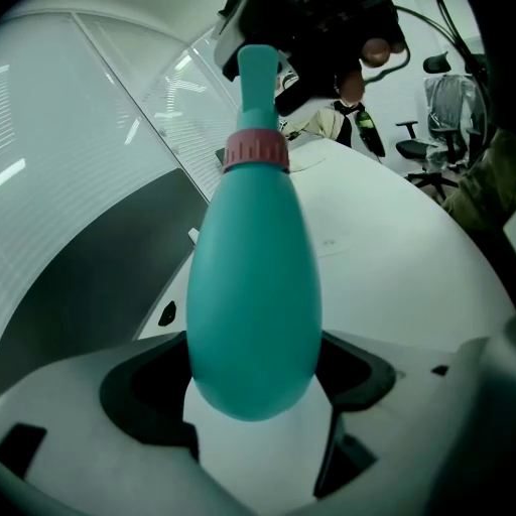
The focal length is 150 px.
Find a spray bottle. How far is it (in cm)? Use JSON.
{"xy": [254, 293], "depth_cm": 6.2}
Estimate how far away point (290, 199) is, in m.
0.071
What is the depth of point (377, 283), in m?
0.128
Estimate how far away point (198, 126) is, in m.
0.623
